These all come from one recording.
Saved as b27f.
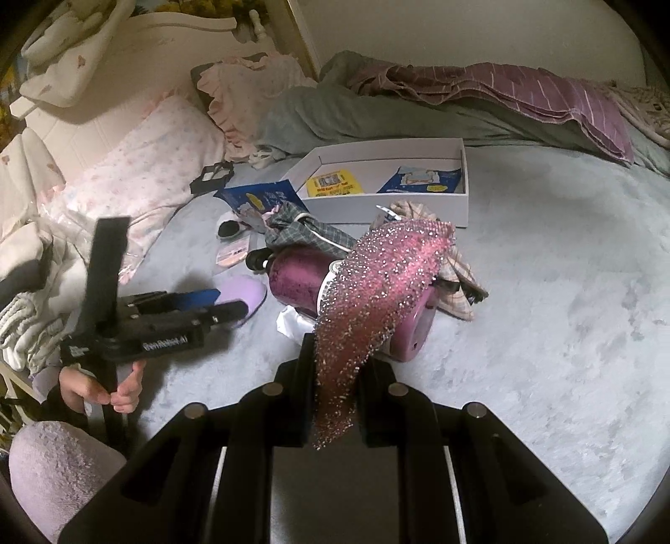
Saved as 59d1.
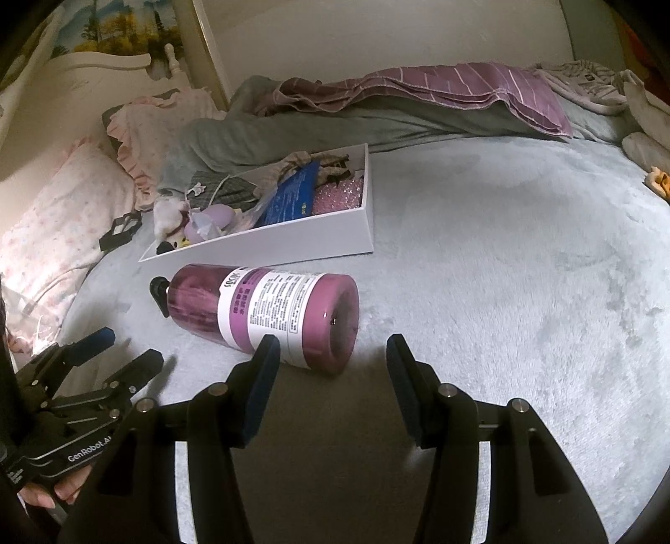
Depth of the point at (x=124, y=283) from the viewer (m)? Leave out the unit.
0.307
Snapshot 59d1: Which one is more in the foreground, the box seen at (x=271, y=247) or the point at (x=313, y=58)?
box seen at (x=271, y=247)
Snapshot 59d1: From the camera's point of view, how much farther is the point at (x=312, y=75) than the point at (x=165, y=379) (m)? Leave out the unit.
0.778
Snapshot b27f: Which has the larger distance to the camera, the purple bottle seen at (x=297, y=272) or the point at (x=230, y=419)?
purple bottle seen at (x=297, y=272)
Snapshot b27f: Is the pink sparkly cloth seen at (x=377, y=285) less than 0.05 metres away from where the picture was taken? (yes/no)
No.
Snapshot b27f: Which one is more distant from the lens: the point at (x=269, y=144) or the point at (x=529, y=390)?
point at (x=269, y=144)
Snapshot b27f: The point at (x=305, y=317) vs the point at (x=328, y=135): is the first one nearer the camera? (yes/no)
Yes.
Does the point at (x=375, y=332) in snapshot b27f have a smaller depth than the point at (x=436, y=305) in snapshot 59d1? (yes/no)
Yes.
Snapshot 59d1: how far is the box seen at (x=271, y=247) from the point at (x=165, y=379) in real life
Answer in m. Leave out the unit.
0.142
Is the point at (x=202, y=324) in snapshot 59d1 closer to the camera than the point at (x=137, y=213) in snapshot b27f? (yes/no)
Yes.
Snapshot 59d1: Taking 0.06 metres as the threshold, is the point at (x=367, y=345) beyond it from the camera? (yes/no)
Yes.
